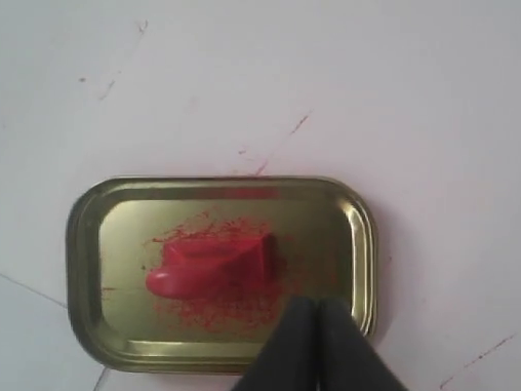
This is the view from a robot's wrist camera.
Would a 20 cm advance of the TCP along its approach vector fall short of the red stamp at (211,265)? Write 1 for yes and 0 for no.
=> 0
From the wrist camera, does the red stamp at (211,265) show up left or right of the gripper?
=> Left
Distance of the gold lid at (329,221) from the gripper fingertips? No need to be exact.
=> 4 in
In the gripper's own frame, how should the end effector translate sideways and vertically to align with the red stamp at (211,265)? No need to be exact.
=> 2 in left; 1 in down
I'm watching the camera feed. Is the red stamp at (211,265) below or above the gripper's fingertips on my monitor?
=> Above
